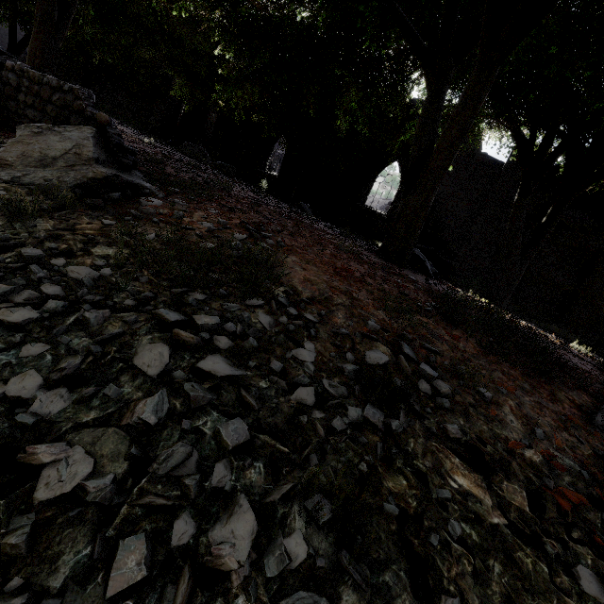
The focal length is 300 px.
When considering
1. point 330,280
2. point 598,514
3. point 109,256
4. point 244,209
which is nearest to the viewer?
point 598,514

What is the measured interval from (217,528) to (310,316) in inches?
64.3

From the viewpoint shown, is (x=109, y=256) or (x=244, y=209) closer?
(x=109, y=256)

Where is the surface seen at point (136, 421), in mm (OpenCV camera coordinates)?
(-731, 527, 1332)

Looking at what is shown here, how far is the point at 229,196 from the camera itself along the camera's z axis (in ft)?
16.2

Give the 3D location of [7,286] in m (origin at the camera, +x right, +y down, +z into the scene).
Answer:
(-1.71, -0.09, 1.75)

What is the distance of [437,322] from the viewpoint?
3258mm

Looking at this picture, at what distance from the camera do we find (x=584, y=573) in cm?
139

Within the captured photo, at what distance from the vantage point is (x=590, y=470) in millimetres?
2047

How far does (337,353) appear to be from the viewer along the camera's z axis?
7.39 feet

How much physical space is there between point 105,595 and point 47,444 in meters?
0.57

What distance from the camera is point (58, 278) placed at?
199 cm

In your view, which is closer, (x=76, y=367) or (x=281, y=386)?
(x=76, y=367)

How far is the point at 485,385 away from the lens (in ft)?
7.98

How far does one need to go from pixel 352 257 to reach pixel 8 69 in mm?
5857

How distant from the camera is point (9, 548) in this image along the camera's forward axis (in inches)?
34.8

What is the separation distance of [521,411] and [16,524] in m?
2.99

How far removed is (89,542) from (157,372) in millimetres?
733

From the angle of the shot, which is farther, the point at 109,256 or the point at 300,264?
the point at 300,264

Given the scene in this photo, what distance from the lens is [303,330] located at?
236cm

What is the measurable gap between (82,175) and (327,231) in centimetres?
367

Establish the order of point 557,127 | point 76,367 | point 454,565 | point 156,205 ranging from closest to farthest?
1. point 454,565
2. point 76,367
3. point 156,205
4. point 557,127

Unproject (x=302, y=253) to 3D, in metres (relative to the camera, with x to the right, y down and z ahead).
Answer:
(0.01, -0.60, 3.72)
